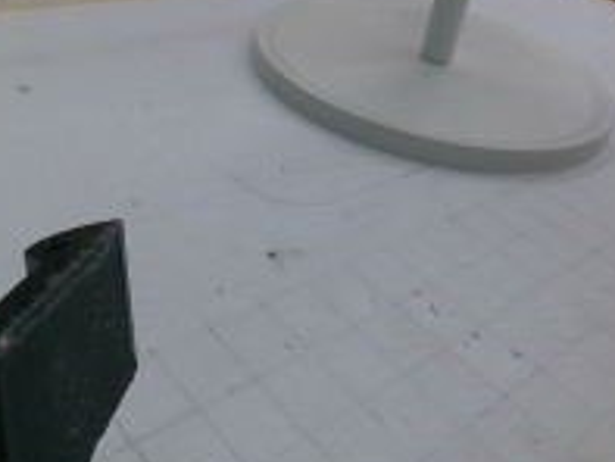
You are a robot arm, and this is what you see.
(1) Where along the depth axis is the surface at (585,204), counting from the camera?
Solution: Its depth is about 12.0 inches.
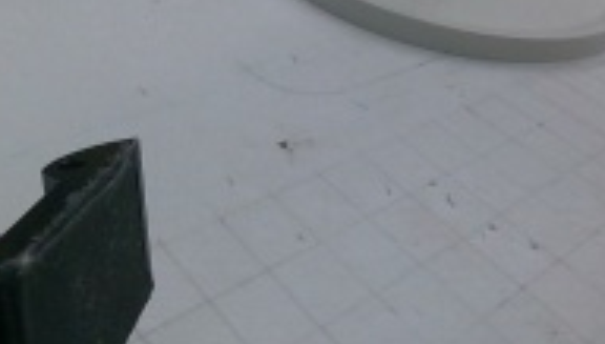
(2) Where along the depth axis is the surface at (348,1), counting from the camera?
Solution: Its depth is about 12.3 inches.
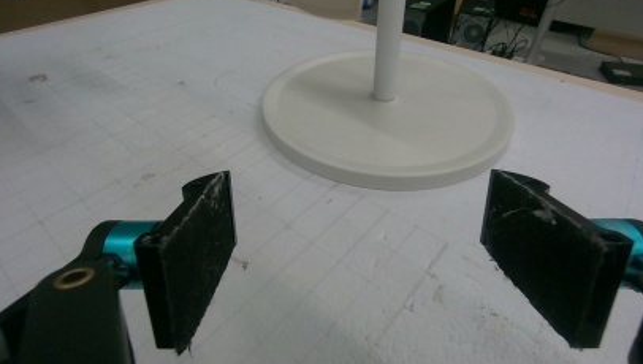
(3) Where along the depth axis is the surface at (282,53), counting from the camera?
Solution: Its depth is about 15.8 inches.
